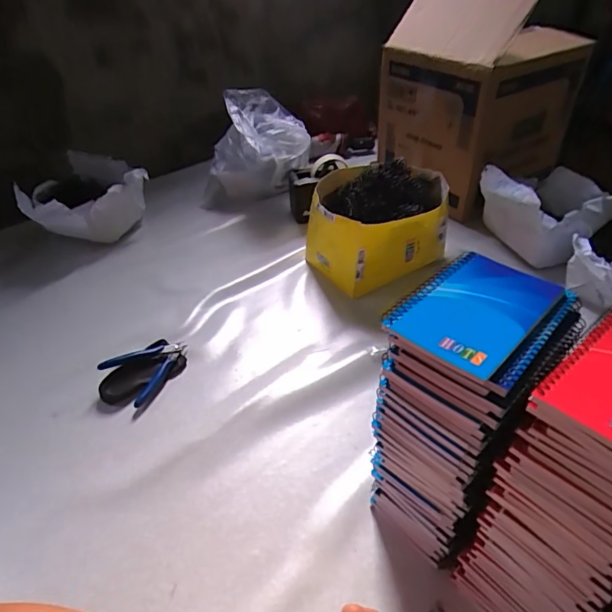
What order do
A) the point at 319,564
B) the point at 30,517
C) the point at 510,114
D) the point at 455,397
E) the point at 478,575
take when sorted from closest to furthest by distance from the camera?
the point at 455,397
the point at 478,575
the point at 319,564
the point at 30,517
the point at 510,114

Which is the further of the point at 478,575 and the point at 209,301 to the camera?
the point at 209,301

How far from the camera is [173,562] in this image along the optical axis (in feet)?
1.518

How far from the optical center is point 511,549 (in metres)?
0.356

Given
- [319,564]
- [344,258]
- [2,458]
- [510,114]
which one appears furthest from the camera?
[510,114]

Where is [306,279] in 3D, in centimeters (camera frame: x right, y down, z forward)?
(0.0, -4.8, 83.0)

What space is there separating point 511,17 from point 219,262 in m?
0.635

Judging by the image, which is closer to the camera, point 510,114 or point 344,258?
point 344,258

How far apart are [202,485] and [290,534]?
0.115 metres

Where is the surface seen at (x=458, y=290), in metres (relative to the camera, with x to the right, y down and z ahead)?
(0.119, -0.013, 0.359)

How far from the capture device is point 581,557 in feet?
1.002

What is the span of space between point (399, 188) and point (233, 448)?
0.480m

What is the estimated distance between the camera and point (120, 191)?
0.907 metres

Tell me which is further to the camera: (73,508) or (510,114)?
(510,114)

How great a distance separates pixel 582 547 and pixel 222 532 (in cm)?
33.7

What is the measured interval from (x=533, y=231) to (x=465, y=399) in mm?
581

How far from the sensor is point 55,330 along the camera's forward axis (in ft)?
2.446

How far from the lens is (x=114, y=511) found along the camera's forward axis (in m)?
0.503

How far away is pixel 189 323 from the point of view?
73.3 cm

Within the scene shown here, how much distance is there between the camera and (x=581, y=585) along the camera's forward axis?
1.028ft

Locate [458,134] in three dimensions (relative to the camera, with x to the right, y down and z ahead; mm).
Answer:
(282, -318, 853)

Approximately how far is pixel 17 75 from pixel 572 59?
1.080 meters

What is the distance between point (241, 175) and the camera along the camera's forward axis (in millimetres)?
983
